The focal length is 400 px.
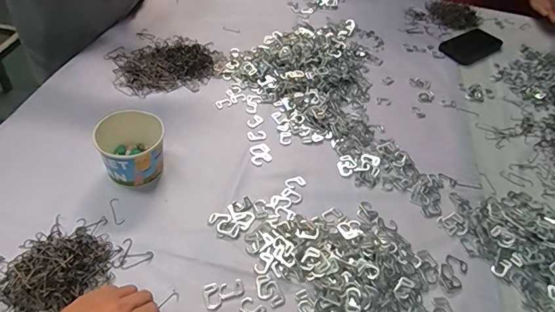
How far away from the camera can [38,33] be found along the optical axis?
2.648ft

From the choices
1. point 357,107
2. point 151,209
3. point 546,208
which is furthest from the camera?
point 357,107

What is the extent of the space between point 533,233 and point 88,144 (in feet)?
2.18

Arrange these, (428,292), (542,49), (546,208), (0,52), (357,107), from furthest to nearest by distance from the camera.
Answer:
1. (0,52)
2. (542,49)
3. (357,107)
4. (546,208)
5. (428,292)

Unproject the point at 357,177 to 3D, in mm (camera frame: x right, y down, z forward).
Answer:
(127, 35, 641)

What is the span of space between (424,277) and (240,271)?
0.789ft

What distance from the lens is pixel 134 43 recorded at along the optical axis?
0.84 meters

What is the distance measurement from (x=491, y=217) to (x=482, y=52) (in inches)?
19.96

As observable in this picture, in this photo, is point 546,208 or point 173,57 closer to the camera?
point 546,208

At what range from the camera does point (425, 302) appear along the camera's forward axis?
1.645 feet

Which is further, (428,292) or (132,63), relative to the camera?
(132,63)

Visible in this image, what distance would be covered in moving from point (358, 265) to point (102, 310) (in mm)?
301

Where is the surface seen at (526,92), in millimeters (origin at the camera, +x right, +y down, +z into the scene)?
(534, -137, 860)

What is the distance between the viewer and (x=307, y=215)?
0.58 meters

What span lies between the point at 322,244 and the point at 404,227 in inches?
5.25

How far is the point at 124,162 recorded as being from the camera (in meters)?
0.54

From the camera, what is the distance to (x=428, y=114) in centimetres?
77.9

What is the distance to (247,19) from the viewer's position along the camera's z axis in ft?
3.17

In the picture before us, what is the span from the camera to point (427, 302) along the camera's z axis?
1.645ft

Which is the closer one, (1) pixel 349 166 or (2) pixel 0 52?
(1) pixel 349 166

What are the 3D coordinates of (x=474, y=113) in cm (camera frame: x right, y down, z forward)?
(38.8, -8.3, 79.0)

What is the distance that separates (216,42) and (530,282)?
0.72 meters

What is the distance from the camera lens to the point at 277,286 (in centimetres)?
50.0
